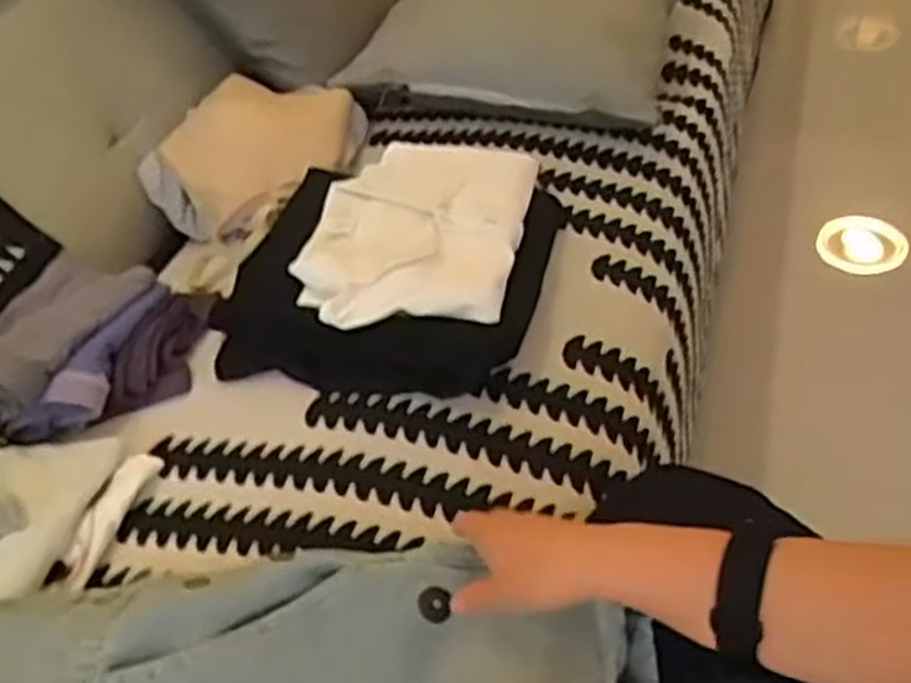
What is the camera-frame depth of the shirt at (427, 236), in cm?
85.4
